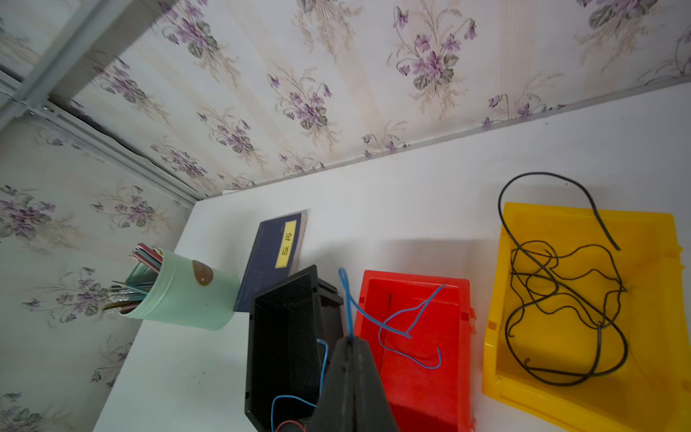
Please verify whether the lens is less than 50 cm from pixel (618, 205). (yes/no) yes
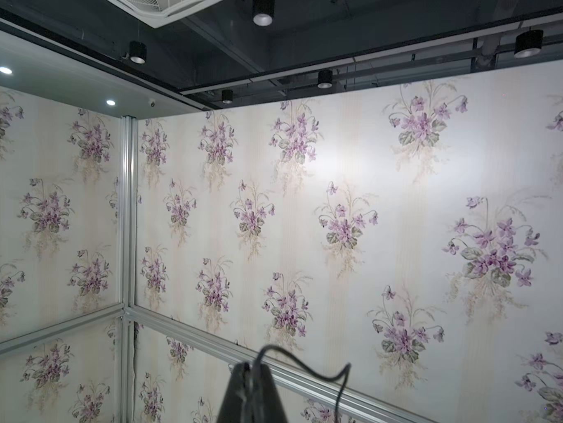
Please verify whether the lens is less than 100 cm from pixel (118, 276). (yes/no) yes
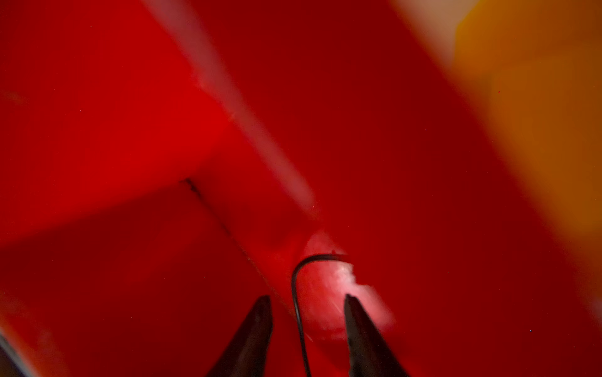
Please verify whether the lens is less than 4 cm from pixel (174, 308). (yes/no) no
